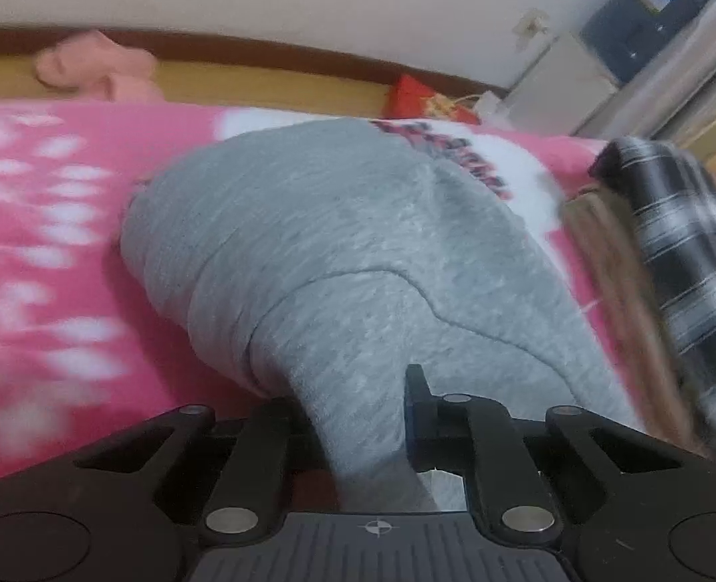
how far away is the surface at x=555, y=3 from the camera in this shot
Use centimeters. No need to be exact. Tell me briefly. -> It's roughly 109 cm from the lens.
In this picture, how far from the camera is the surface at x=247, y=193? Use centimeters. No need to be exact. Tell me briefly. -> I'd say 14 cm.
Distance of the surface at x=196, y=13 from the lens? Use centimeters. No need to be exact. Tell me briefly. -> Roughly 85 cm.
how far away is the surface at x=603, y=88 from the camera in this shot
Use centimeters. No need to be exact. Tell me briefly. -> Around 114 cm.
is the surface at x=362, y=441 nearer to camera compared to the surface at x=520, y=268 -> yes
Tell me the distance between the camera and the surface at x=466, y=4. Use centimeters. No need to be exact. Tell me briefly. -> About 104 cm from the camera.
